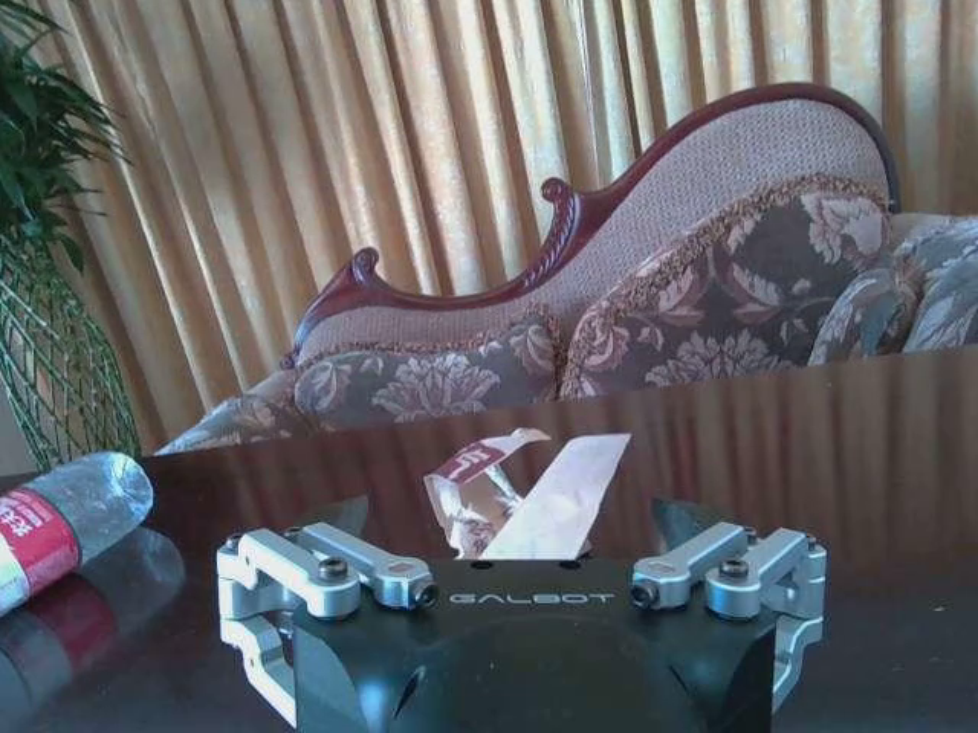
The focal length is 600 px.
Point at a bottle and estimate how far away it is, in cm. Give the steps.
Position in the image: (77, 510)
Endpoints: (33, 480), (83, 562)
Size in pixels = sqrt((83 - 33)^2 + (562 - 480)^2) = 96 px
Actual size: about 6.1 cm
Depth = focal length * actual size / size in pixels = 600 * 6.1 / 96 = 38.1 cm
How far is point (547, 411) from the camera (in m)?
0.467
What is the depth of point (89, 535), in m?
0.376
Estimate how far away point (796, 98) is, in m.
1.416
